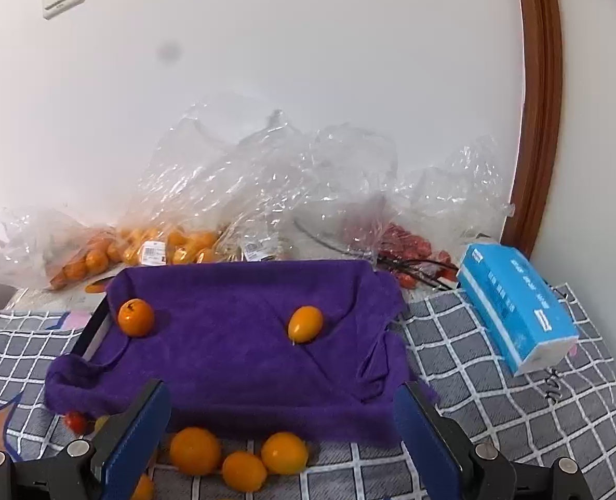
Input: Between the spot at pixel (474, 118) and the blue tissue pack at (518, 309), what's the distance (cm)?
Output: approx. 35.3 centimeters
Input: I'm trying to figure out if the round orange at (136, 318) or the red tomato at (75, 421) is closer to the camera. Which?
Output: the red tomato
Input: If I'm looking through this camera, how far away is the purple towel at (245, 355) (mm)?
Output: approx. 298 millimeters
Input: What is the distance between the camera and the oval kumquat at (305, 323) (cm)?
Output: approx. 30.6 centimeters
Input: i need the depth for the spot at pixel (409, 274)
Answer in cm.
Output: approx. 39.3 centimeters
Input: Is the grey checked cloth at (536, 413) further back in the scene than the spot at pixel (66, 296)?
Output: nope
